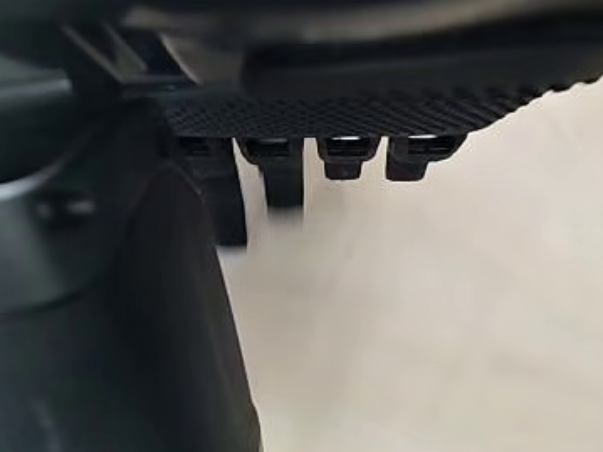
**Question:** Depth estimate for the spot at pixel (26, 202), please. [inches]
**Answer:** Approximately 1.8 inches

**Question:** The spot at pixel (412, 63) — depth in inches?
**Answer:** Approximately 2.4 inches

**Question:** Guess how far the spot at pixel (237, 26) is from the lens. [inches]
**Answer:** Approximately 2.3 inches

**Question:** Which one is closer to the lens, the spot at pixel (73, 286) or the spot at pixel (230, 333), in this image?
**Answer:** The spot at pixel (73, 286)

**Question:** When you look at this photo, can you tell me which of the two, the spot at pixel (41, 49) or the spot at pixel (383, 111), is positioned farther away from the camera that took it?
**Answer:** The spot at pixel (383, 111)

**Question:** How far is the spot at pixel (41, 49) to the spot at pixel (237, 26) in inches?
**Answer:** Approximately 0.8 inches

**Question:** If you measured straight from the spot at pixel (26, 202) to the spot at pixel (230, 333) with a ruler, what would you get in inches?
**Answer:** Approximately 1.5 inches

